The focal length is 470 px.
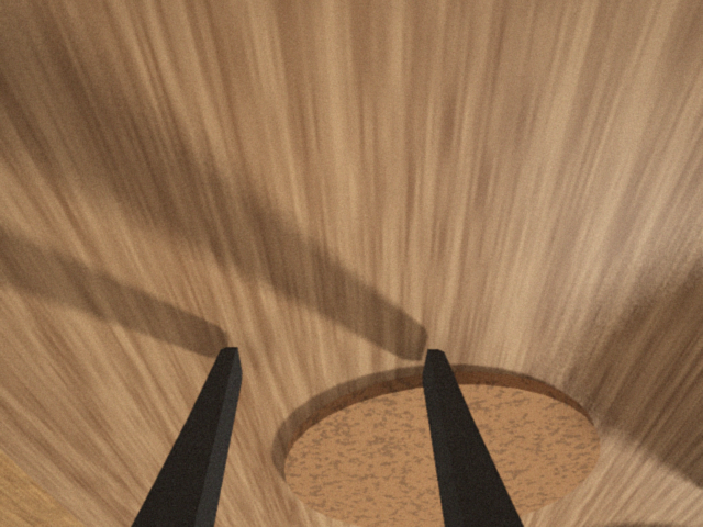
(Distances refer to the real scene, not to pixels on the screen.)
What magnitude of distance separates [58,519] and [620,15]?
2474 millimetres

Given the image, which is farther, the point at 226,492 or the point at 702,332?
the point at 226,492

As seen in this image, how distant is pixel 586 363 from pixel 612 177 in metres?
0.06

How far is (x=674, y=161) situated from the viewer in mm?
82

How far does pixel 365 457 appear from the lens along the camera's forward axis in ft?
0.47

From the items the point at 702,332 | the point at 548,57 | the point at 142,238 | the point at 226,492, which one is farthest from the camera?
the point at 226,492

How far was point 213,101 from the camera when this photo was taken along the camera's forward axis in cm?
7.4

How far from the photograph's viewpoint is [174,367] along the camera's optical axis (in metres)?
0.12

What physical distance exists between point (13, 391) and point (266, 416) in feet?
0.22

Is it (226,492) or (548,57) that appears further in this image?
(226,492)

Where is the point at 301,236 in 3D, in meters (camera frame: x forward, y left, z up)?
(0.091, 0.010, 0.005)

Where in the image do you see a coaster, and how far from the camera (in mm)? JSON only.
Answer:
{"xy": [391, 455], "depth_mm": 141}

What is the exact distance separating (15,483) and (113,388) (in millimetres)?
2094

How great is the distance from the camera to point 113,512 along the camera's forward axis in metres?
0.18

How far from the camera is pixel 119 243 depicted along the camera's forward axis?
9.2 cm

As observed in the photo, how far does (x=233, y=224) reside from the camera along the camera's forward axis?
89 millimetres

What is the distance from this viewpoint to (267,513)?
17.9 cm

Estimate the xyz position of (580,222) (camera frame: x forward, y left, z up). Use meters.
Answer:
(0.090, -0.044, 0.008)
